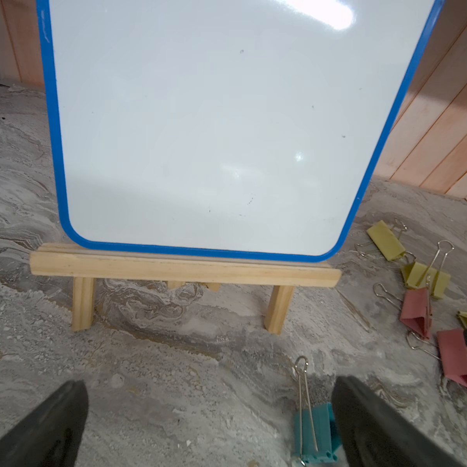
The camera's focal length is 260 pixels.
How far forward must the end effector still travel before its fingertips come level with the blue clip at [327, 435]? 1.5 in
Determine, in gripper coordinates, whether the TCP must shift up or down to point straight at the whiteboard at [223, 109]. Up
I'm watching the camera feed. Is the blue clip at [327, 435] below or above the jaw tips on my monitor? Below
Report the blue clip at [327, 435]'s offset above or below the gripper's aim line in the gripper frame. Down by 4.0 in
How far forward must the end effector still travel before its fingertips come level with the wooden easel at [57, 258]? 3.2 in
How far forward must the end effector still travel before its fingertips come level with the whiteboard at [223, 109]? 4.1 in
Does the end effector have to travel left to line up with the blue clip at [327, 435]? No
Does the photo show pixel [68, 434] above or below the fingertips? Below
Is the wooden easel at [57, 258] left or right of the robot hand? Left
